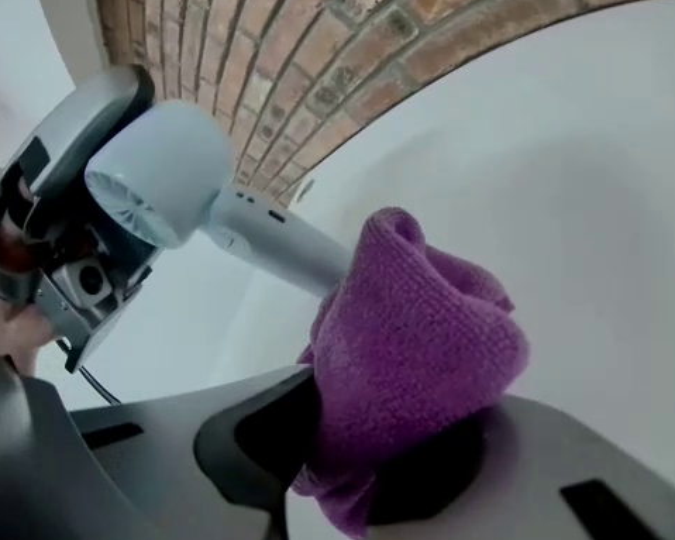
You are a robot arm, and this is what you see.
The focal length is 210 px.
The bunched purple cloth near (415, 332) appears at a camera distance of 66 mm.
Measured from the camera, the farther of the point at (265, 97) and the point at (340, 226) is the point at (265, 97).
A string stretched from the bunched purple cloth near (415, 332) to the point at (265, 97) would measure 489 mm.
